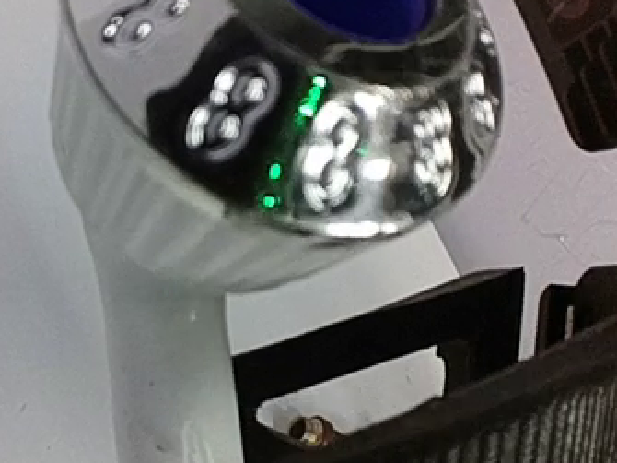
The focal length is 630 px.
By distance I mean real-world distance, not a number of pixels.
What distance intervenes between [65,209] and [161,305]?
30.5cm

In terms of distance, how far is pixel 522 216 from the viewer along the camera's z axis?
0.635 metres

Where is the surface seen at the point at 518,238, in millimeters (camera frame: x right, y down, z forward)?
(223, 7, 641)

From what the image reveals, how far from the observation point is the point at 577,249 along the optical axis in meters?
0.609

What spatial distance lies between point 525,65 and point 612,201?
160 millimetres

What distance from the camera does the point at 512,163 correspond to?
0.632m

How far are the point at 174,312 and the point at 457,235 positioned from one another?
0.622 m

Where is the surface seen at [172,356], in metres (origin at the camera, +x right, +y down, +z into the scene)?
(-0.018, 0.017, 0.081)

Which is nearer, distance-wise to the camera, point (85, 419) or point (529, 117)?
point (85, 419)

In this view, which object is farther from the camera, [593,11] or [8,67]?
[8,67]

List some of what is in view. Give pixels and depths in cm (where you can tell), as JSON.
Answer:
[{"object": "faucet", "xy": [177, 364], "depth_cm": 8.1}, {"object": "silvery knob", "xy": [334, 50]}]

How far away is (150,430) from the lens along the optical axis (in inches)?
3.10

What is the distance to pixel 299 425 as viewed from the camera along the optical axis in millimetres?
393

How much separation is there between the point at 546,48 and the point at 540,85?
540 millimetres

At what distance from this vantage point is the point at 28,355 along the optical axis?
0.299 m

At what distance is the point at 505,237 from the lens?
648mm

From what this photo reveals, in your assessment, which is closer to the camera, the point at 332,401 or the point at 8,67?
the point at 8,67

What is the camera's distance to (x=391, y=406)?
0.485 metres
